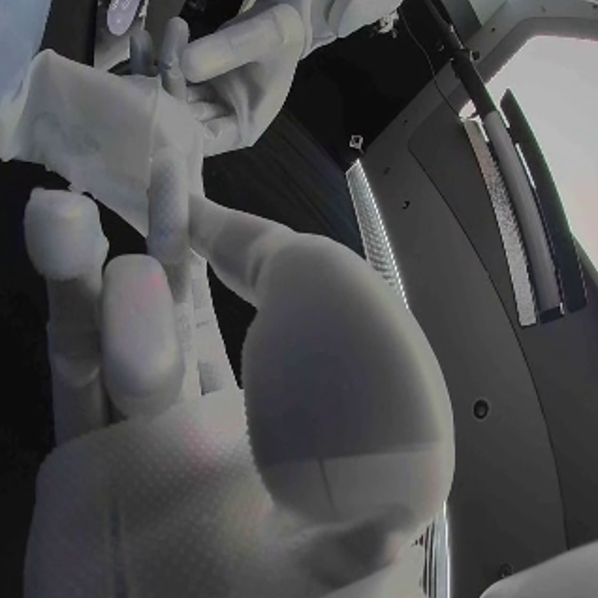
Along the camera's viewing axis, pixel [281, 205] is 1.23 m out.
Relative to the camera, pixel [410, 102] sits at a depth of 2.36 m.
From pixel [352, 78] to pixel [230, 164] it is 1.93 m.
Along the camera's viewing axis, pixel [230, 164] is 1.03 m out.
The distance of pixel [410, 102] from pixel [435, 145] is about 0.79 m.
